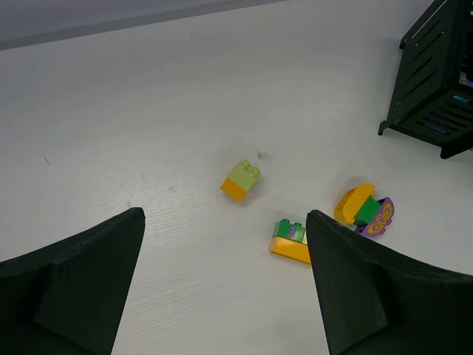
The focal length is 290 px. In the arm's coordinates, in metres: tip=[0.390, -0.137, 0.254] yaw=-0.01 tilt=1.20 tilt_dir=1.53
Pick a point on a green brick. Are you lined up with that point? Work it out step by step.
Green brick: pixel (370, 207)
Going straight down, the gripper lands at: (214, 251)
Gap right in the image: about 0.196 m
Gap up in the image: about 0.054 m
Image right, in the arm's axes = (cos(yaw), sin(yaw)) = (cos(-0.01), sin(-0.01)) = (1.000, -0.010)
Image up, in the arm's axes = (-sin(yaw), cos(yaw)) = (0.010, 1.000)
Move = gap right * image right + gap up * image up = 0.196 * (1.000, -0.010) + 0.054 * (0.010, 1.000) = (0.197, 0.052) m
Goal = tip + move = (0.390, -0.137) + (0.197, 0.052) = (0.587, -0.085) m
Length of the move = sqrt(0.197^2 + 0.052^2) = 0.204 m
Lined up (within 0.02 m)? 0.204 >= 0.02, so no
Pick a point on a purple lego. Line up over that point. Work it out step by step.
Purple lego: pixel (373, 229)
Going straight down, the gripper lands at: (214, 251)
Gap right in the image: about 0.198 m
Gap up in the image: about 0.026 m
Image right, in the arm's axes = (cos(yaw), sin(yaw)) = (cos(-0.01), sin(-0.01)) = (1.000, -0.010)
Image up, in the arm's axes = (-sin(yaw), cos(yaw)) = (0.010, 1.000)
Move = gap right * image right + gap up * image up = 0.198 * (1.000, -0.010) + 0.026 * (0.010, 1.000) = (0.198, 0.024) m
Goal = tip + move = (0.390, -0.137) + (0.198, 0.024) = (0.588, -0.113) m
Length of the move = sqrt(0.198^2 + 0.024^2) = 0.199 m
Lined up before moving (within 0.02 m)? 0.199 >= 0.02, so no
